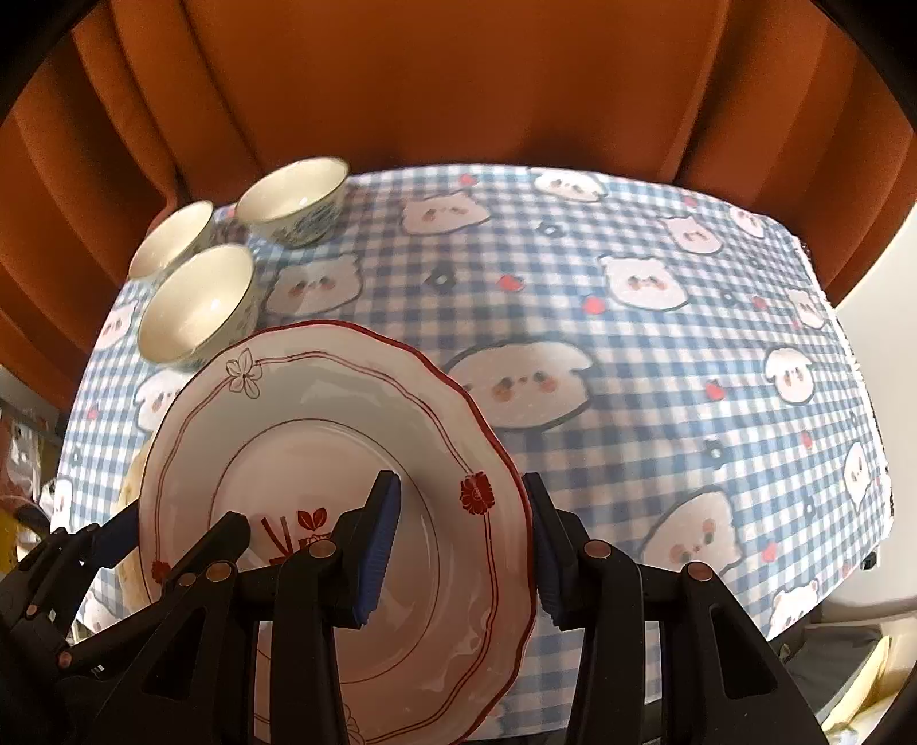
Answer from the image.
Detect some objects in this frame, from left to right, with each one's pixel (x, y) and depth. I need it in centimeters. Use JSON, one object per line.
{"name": "cream bowl", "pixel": [209, 304], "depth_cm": 26.0}
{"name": "cream bowl", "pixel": [296, 204], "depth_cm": 33.1}
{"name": "blue checkered tablecloth", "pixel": [673, 365], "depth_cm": 27.3}

